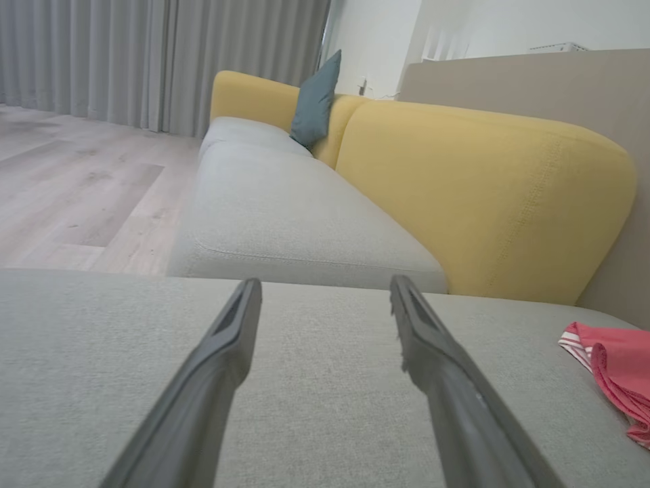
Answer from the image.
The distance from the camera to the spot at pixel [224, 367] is 7.3 centimetres.
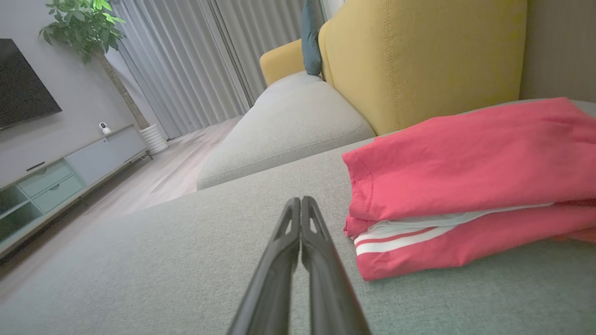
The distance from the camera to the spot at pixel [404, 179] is 21.2 centimetres.
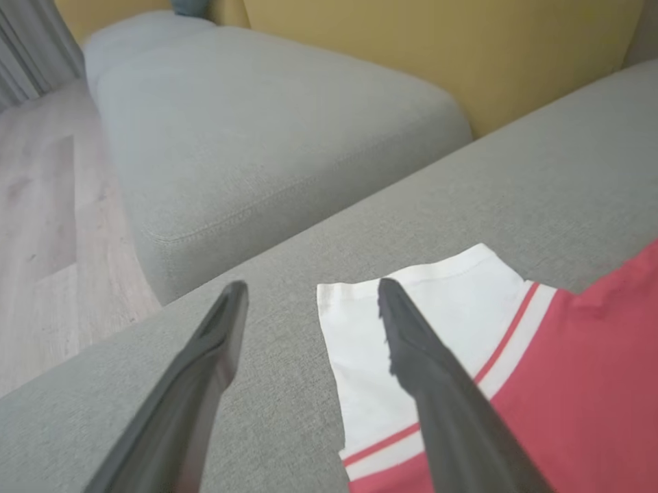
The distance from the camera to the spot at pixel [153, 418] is 5.8 centimetres.
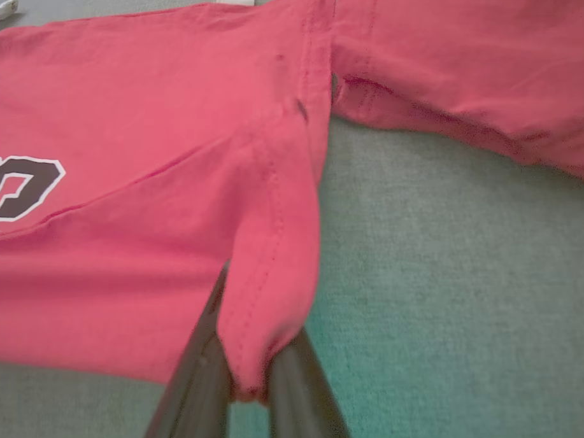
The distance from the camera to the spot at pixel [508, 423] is 12.4 centimetres.
